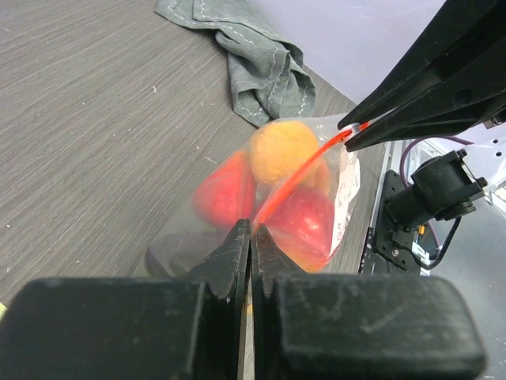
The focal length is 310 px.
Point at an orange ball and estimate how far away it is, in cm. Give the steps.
Location: (281, 146)
Opposite edges: (251, 168), (310, 129)
Size in pixels = √((310 - 251)² + (168 - 129)²) = 71 px
Physical size ≈ 6.0 cm
Depth = focal length × physical size / size in pixels = 310 × 6.0 / 71 = 26.2 cm
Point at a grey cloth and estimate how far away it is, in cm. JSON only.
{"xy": [271, 87], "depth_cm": 55.5}
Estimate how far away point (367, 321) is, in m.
0.03
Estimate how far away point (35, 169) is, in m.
0.33
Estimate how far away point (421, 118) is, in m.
0.18
